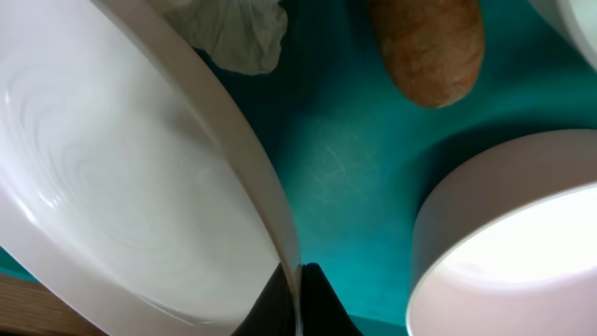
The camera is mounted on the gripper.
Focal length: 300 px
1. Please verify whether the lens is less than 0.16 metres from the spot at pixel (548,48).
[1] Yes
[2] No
1
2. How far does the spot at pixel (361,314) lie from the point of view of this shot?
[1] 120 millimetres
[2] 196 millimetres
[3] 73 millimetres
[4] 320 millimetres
2
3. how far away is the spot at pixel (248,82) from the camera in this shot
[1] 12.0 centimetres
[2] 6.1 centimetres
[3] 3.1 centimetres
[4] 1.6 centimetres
1
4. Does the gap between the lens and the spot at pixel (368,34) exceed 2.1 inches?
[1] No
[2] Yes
2
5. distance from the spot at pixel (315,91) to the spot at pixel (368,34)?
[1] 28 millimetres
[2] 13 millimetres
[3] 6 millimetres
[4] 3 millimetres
1
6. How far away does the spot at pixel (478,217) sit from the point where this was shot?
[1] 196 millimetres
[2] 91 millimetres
2
